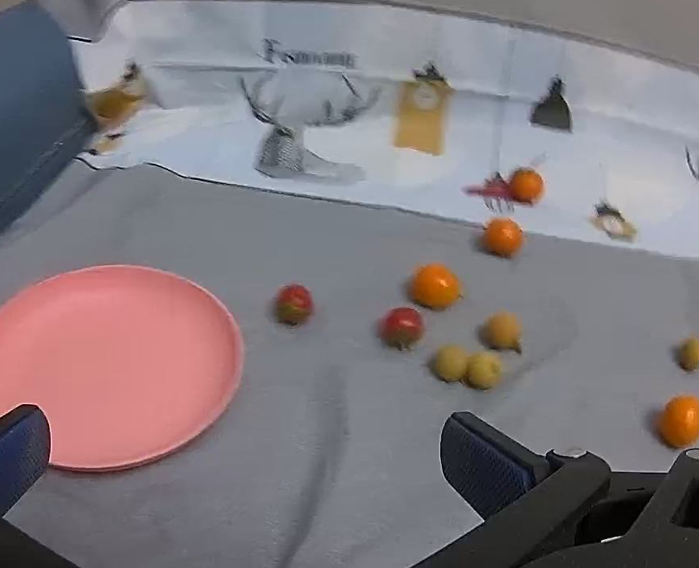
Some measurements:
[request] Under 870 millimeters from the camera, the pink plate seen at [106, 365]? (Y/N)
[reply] Y
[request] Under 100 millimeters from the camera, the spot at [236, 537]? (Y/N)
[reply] N
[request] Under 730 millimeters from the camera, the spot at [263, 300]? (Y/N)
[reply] Y
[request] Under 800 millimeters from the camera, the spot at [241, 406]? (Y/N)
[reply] Y
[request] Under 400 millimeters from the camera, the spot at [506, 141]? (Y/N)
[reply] N
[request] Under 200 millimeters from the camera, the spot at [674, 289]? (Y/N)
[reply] N
